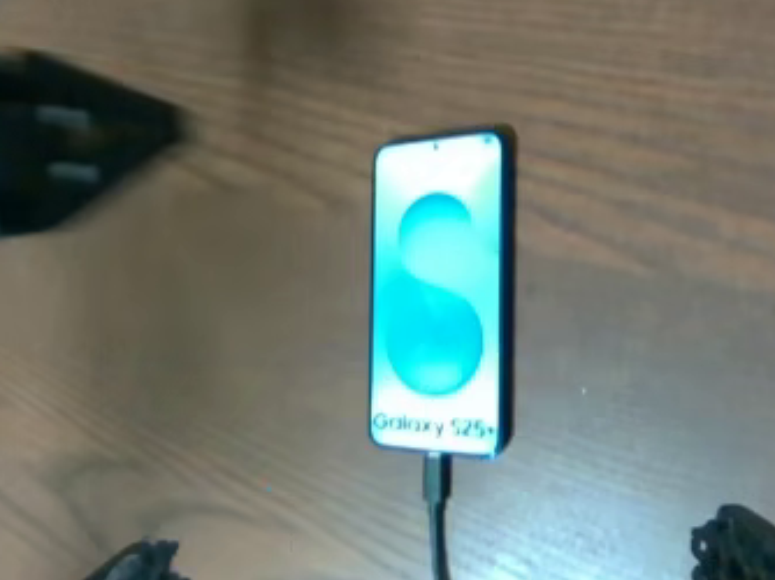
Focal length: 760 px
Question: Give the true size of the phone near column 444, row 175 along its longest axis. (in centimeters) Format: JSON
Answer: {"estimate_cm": 15.7}

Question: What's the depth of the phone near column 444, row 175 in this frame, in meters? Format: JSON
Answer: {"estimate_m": 0.376}

